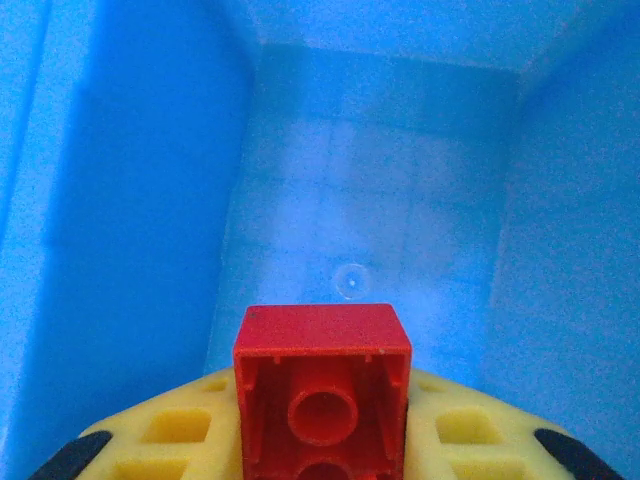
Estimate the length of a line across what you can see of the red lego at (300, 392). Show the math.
Real size: about 3.0 cm
Endpoints: (237, 392), (406, 392)
Apparent size = 406 - 237 = 169 px
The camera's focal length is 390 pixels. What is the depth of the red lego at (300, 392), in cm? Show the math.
Distance = focal length * real size / apparent size = 390 * 3.0 / 169 = 6.9 cm
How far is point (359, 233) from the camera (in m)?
0.184
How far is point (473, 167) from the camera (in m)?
0.182
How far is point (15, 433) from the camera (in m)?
0.081
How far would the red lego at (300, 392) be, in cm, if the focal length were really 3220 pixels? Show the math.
Distance = focal length * real size / apparent size = 3220 * 3.0 / 169 = 57.2 cm
